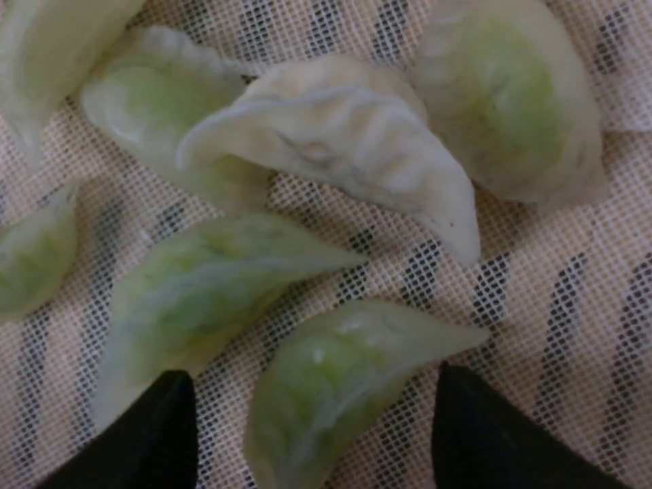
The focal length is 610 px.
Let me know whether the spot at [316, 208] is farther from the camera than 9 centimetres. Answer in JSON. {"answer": true}
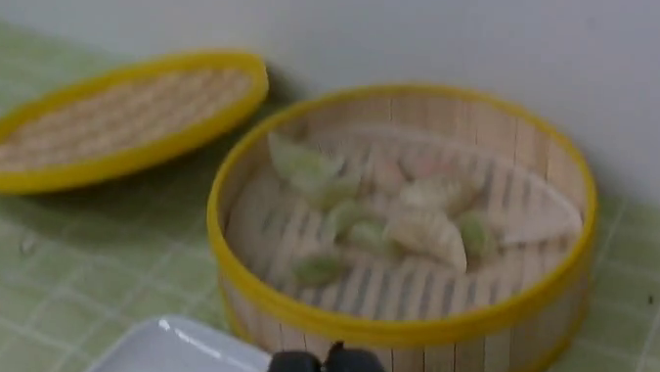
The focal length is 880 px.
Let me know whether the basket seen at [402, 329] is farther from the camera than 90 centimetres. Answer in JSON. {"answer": false}
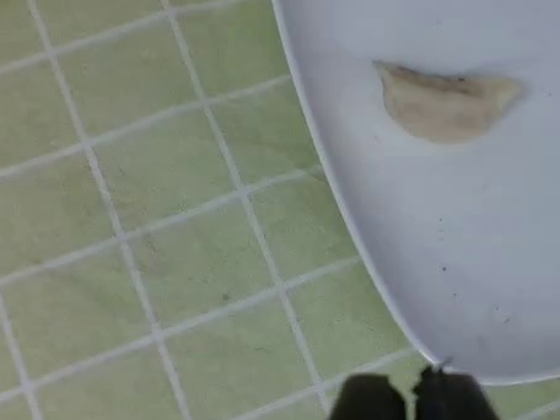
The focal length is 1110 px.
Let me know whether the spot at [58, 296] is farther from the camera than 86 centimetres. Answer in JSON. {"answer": false}
